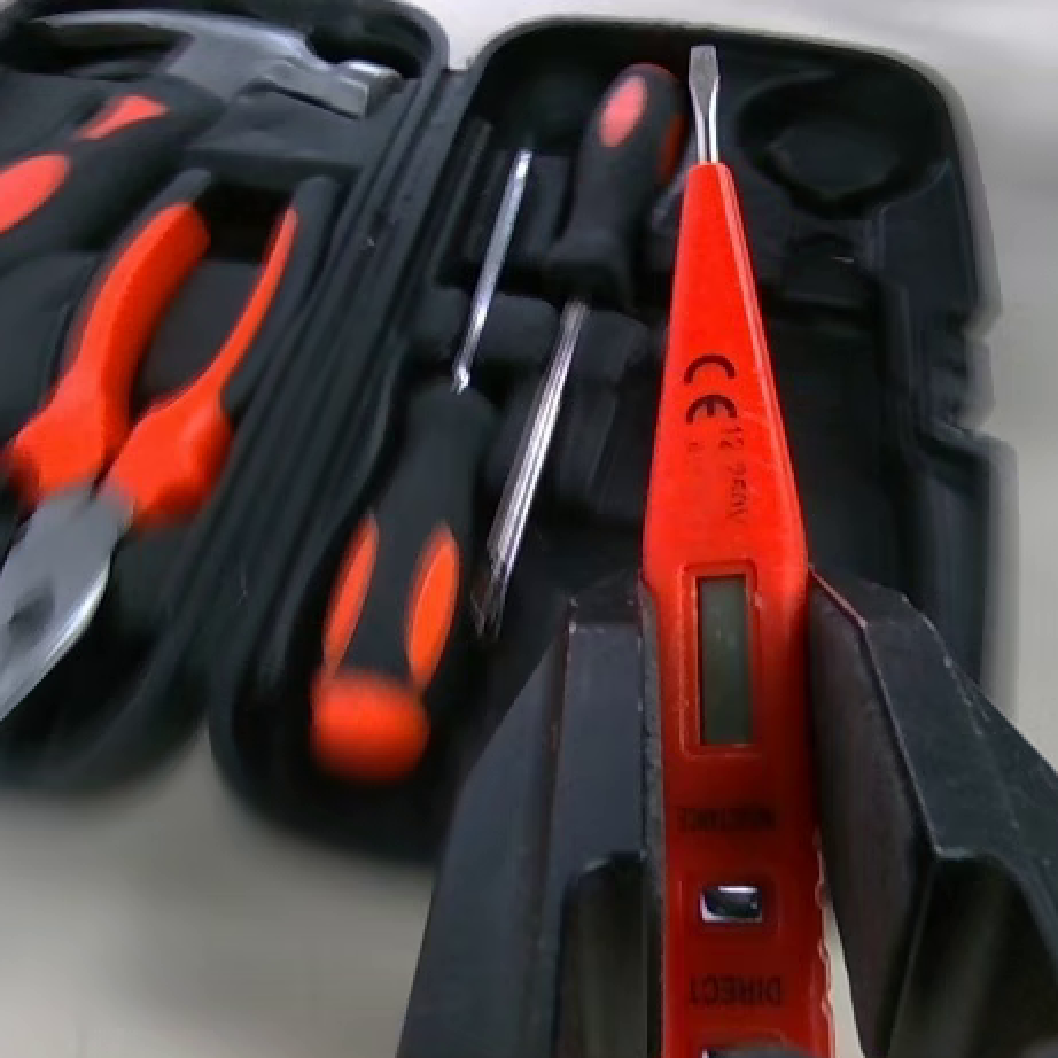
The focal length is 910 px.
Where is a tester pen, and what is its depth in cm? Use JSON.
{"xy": [708, 529], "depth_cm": 9.6}
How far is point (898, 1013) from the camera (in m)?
0.065
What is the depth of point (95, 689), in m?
0.165
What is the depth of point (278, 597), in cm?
17.3
